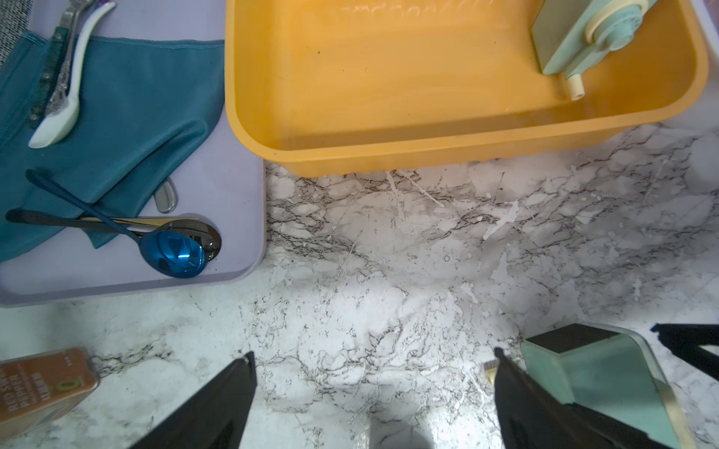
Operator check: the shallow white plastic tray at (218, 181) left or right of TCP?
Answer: left
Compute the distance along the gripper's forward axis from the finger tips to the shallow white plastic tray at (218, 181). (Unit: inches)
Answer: about 7.0 inches
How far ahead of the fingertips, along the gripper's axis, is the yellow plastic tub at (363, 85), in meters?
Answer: about 0.231 meters
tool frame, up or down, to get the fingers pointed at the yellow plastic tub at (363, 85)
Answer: up
